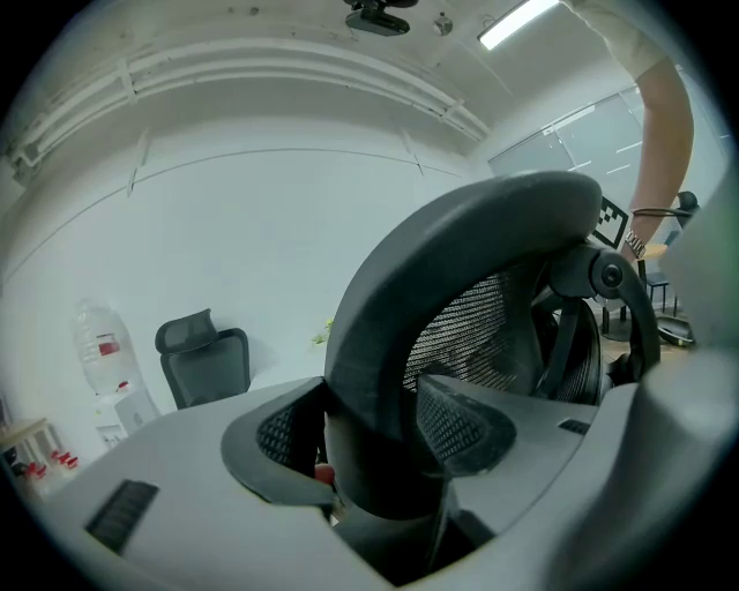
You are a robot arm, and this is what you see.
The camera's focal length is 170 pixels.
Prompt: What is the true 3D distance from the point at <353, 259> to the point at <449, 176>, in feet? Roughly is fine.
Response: 7 feet.

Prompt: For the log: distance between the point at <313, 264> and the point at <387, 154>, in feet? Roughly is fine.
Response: 5 feet.

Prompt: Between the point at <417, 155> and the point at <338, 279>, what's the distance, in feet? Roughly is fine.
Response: 6 feet.

